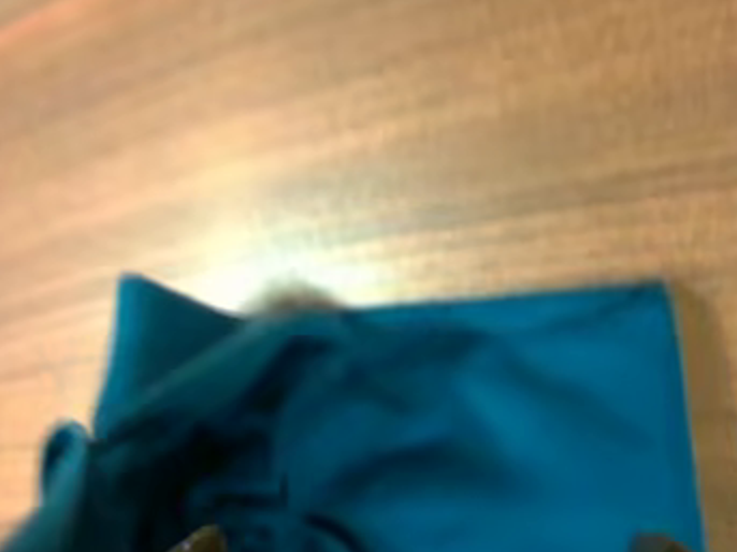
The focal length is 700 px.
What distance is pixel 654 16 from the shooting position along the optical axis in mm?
310

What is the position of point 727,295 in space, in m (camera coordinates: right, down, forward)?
(0.153, 0.008, 0.281)

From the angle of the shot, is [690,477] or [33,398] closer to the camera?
[690,477]

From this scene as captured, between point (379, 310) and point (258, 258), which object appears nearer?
point (379, 310)

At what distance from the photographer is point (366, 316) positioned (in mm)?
371

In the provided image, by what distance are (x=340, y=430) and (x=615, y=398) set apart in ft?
0.477

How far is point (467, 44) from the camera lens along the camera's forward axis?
36.0 centimetres

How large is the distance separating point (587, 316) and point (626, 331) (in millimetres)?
19

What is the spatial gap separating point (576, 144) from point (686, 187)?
0.055m

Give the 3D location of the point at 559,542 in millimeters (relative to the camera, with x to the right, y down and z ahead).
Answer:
(86, 120, 300)

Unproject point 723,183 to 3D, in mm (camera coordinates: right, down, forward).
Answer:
(153, -40, 287)

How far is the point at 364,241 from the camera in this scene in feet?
1.256

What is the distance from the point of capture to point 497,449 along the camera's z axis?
32.0cm

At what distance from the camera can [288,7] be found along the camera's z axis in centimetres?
42.7

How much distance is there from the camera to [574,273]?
12.51 inches

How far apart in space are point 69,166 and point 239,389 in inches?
9.88

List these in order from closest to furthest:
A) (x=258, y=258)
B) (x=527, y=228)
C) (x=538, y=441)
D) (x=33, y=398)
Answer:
1. (x=538, y=441)
2. (x=527, y=228)
3. (x=258, y=258)
4. (x=33, y=398)

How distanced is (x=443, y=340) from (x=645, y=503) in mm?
120

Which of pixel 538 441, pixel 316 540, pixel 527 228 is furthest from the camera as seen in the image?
pixel 316 540

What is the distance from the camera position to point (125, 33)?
504 mm

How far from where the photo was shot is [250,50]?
44.1cm

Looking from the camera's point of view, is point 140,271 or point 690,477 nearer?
point 690,477

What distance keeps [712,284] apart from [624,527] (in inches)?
4.39
